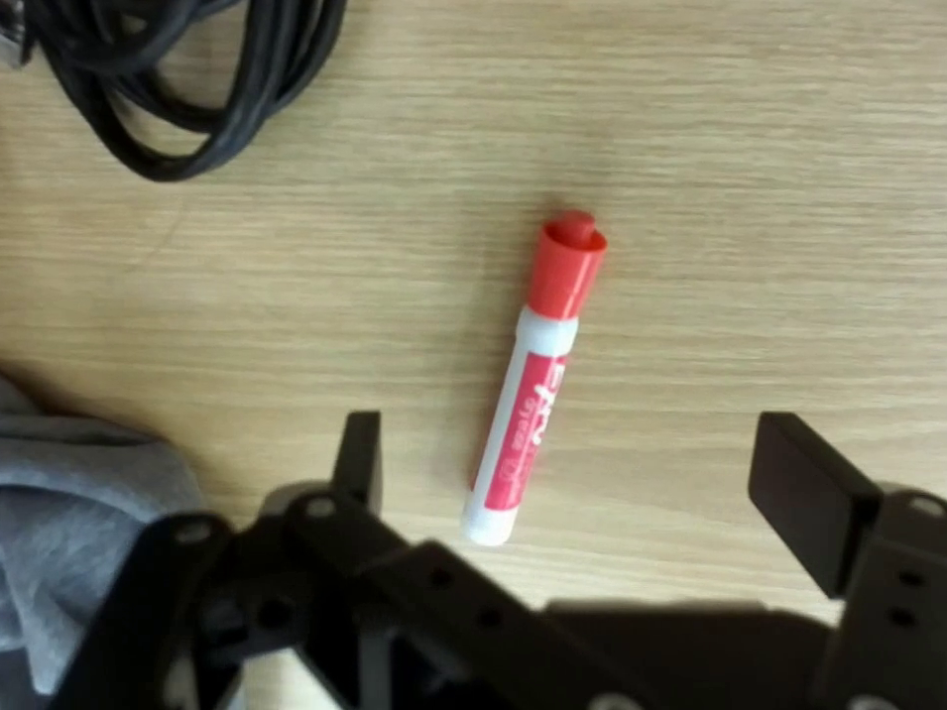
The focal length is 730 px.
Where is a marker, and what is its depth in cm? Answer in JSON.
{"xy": [570, 241], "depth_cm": 19.5}
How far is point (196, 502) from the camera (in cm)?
24.7
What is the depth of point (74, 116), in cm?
19.8
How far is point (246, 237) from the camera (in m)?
0.213
